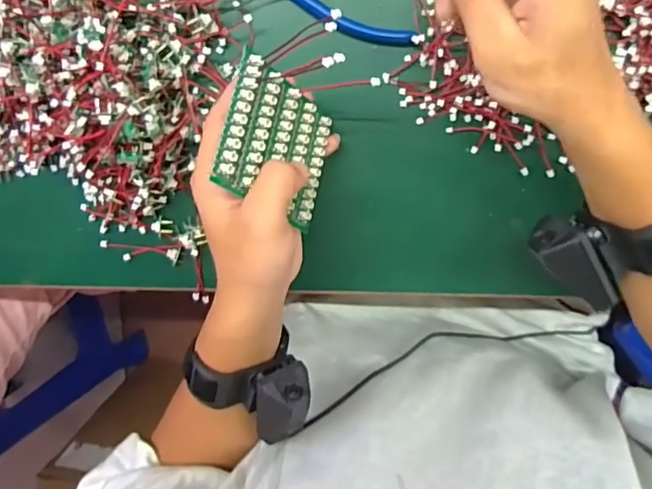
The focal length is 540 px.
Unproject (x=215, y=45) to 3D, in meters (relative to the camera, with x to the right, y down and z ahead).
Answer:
(-0.076, -0.138, 0.369)

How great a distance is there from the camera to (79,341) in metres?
1.05

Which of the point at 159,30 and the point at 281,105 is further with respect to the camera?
the point at 159,30

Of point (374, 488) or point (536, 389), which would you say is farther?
point (536, 389)

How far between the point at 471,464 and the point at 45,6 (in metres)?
0.38

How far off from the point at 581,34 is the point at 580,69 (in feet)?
0.05

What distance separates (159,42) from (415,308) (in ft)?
1.16

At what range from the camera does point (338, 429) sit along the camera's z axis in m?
0.38

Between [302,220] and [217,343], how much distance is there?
0.311 feet

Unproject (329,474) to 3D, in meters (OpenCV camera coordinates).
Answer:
(0.002, 0.133, 0.322)

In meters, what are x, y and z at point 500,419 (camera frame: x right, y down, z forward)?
(0.111, 0.111, 0.345)

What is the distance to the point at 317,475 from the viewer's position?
0.33 meters

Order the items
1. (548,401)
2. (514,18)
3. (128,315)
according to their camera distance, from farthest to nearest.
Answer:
(128,315) → (548,401) → (514,18)

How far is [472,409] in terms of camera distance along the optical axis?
363 mm

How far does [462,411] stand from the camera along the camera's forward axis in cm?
36.1

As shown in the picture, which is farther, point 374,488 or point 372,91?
point 372,91

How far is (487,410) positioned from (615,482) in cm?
8.9

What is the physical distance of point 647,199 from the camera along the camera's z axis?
28.1 centimetres

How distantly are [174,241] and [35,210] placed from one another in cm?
12.7

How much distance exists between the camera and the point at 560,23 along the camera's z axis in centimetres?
23.7

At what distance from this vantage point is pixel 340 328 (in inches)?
20.52

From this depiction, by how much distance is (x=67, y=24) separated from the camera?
354 millimetres

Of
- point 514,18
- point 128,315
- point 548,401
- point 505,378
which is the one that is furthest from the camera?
point 128,315
